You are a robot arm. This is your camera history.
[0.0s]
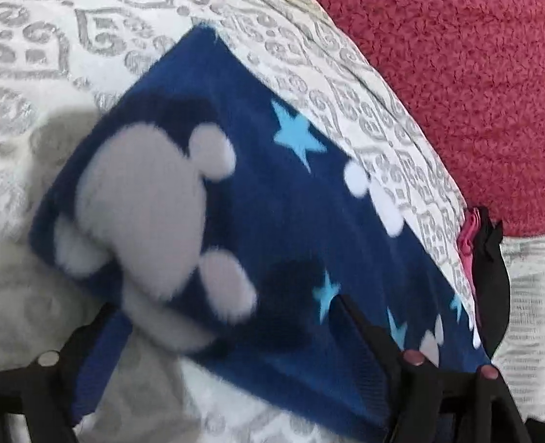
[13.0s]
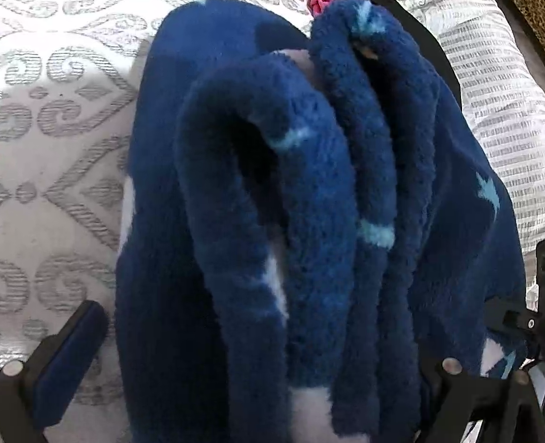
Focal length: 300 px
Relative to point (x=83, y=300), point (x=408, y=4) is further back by 360 millimeters.
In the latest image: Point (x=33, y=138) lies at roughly 97 millimeters from the camera.
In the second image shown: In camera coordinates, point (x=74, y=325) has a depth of 75 millimeters.
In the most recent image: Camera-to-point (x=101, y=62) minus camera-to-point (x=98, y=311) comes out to 37 millimeters.
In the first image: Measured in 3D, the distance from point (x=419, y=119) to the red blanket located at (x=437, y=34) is 163 millimeters.
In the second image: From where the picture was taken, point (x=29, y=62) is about 99 millimeters away.
